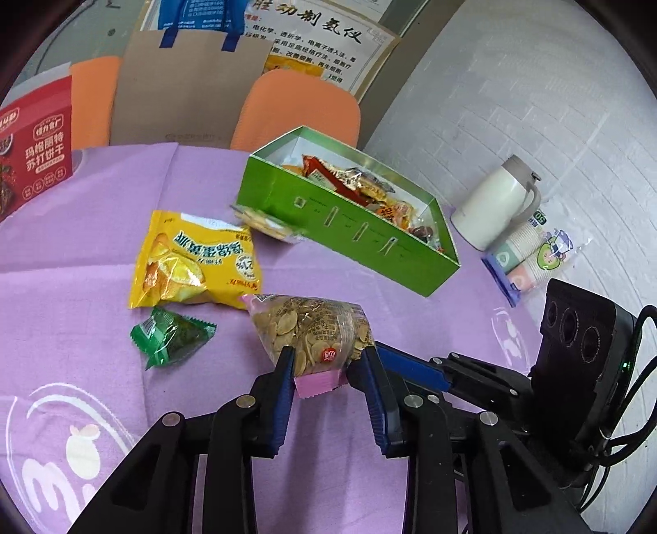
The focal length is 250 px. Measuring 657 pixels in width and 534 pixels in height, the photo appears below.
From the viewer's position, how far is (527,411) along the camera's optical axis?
11.4 cm

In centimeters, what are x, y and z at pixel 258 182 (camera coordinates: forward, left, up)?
(25.4, 7.9, 11.7)

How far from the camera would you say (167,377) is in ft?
0.469

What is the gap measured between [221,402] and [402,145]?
1030 millimetres

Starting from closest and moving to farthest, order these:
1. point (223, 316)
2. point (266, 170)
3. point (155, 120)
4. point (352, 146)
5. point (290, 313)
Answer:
point (290, 313) < point (223, 316) < point (266, 170) < point (155, 120) < point (352, 146)

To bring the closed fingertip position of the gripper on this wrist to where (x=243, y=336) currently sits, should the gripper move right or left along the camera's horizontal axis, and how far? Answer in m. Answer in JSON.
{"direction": "left", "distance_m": 0.069}

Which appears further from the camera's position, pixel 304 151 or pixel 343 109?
pixel 343 109

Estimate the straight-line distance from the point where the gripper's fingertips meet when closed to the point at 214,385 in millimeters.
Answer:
92

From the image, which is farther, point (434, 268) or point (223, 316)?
point (434, 268)

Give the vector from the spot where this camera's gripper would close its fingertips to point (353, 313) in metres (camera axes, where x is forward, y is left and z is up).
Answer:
(0.004, -0.013, 0.022)

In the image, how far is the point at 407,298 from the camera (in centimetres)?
31.1

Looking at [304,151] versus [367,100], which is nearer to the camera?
[304,151]

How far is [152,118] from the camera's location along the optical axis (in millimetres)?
447

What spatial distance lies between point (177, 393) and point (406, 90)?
1.204 meters

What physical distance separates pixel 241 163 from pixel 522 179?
1.939 feet

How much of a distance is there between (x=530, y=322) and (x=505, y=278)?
0.139m

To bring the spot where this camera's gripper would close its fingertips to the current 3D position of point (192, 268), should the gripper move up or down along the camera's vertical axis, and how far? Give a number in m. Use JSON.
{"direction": "up", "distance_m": 0.050}

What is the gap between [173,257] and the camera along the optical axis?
0.522ft

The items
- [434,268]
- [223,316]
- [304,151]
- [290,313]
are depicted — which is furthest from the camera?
[304,151]

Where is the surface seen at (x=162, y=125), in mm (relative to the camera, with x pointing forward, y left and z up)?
(483, 470, 459)

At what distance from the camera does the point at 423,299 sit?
0.327 metres

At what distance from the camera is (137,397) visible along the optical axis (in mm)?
123

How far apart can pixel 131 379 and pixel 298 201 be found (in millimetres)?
233

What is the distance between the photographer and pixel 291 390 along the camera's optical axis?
0.098 m

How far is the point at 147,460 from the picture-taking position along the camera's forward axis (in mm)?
46

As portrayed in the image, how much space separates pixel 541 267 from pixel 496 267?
0.395 feet

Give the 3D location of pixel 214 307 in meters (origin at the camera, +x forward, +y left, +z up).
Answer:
(0.193, 0.095, -0.015)
